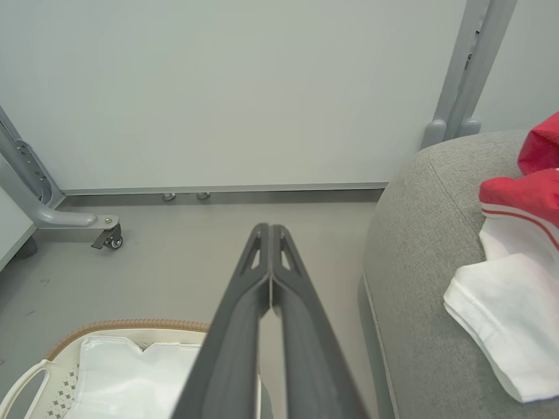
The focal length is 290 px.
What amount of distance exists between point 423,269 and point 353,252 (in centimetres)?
36.7

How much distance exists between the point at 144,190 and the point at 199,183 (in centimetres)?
16.1

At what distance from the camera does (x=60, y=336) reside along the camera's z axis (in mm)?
527

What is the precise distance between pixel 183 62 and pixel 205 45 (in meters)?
0.055

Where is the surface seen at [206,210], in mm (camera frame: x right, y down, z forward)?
(-202, 4, 780)

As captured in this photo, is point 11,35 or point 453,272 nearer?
point 453,272

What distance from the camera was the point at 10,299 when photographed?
1.940 ft

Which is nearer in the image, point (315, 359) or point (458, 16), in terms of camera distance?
point (315, 359)

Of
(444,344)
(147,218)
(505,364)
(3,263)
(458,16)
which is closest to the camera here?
(505,364)

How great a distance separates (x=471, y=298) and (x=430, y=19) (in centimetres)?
48.2

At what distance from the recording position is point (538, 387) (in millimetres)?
171

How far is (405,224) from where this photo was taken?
1.087ft

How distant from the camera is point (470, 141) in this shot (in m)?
0.345

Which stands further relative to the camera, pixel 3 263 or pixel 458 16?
pixel 3 263

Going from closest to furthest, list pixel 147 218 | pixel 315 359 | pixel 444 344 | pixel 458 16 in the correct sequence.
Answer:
pixel 315 359
pixel 444 344
pixel 458 16
pixel 147 218

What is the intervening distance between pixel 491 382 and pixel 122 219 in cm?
82.6

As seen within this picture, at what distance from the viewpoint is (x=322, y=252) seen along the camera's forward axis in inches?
25.88

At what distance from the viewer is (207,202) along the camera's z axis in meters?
0.807

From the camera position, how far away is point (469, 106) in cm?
58.4

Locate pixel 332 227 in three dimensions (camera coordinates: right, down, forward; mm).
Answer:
(129, 46, 712)

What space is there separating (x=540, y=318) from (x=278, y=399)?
37.9 cm

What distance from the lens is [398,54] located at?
523 millimetres

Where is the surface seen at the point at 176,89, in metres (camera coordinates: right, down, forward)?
(-0.210, -0.245, 0.566)
